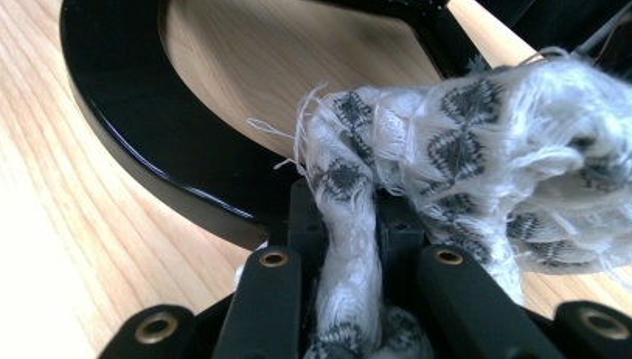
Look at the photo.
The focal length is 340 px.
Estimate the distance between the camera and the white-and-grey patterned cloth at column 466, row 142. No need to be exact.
~3 inches
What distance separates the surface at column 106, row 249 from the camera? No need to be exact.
~4 inches
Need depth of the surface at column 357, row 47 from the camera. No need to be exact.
~9 inches
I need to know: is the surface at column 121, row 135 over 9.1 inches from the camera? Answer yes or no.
no
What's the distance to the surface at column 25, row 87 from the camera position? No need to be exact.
~5 inches
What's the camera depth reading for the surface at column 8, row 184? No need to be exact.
~4 inches
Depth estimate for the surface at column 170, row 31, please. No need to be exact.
~7 inches
